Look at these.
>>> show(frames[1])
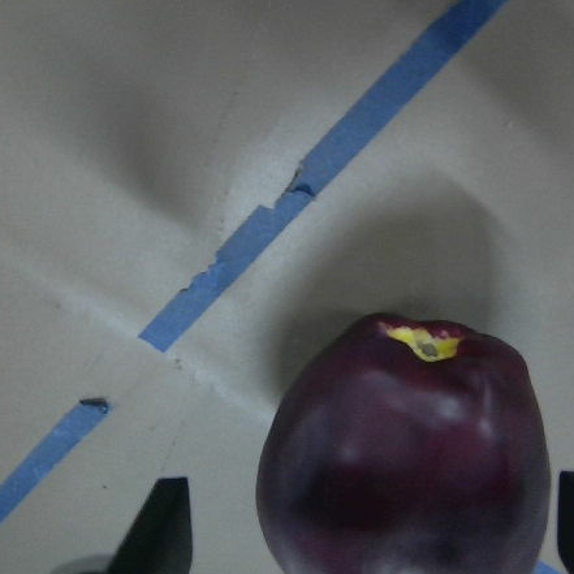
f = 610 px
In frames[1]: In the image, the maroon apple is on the right.
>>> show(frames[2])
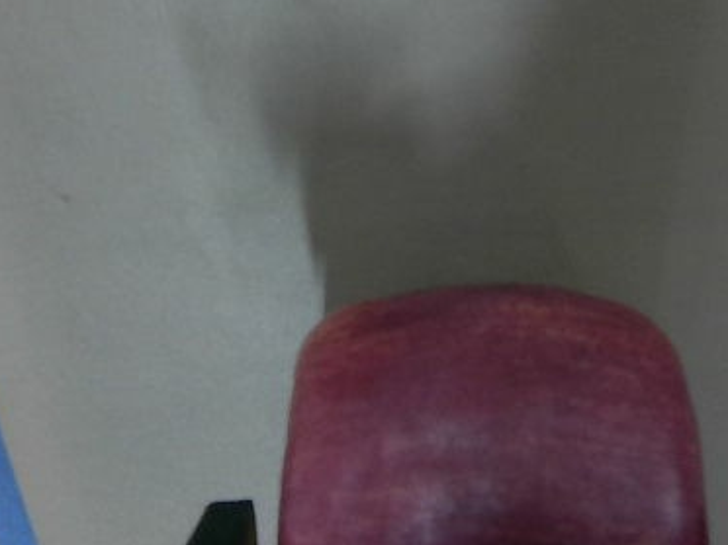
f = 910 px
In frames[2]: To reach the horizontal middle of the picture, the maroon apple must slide left.
